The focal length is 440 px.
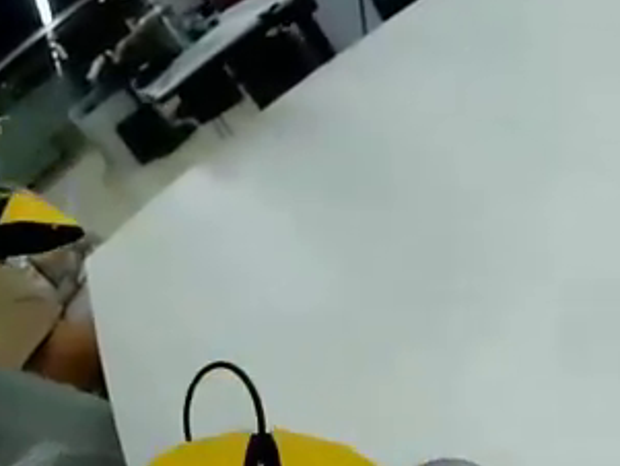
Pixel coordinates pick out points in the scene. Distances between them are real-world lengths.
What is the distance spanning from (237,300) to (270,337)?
5.2 centimetres

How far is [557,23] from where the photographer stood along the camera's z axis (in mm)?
375

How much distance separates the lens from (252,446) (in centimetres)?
9.1

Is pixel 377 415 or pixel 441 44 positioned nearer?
pixel 377 415

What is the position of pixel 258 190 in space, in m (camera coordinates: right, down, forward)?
(-0.049, -0.040, 0.409)

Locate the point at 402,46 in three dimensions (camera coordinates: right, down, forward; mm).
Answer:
(127, -243, 529)

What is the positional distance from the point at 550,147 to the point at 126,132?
3599mm

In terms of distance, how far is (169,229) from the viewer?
17.52 inches

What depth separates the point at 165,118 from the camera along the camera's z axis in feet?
11.18

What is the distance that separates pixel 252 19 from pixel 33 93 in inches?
161.36

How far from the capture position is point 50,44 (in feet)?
10.98

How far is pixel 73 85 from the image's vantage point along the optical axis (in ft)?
11.92

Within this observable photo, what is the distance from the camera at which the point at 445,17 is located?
54.5 cm

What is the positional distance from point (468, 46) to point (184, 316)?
401 mm

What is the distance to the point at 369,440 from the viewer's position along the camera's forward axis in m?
0.17

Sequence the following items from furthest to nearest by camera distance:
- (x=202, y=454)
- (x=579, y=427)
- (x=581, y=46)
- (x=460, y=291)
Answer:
1. (x=581, y=46)
2. (x=460, y=291)
3. (x=579, y=427)
4. (x=202, y=454)

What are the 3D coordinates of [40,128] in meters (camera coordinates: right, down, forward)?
(-2.656, -1.023, 3.627)

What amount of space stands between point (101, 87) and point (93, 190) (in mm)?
936

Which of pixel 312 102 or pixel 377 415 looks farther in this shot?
pixel 312 102

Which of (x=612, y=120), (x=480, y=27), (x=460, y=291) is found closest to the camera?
(x=460, y=291)

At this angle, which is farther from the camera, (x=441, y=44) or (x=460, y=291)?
(x=441, y=44)

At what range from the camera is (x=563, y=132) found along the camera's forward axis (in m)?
0.26

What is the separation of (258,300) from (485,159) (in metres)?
0.18
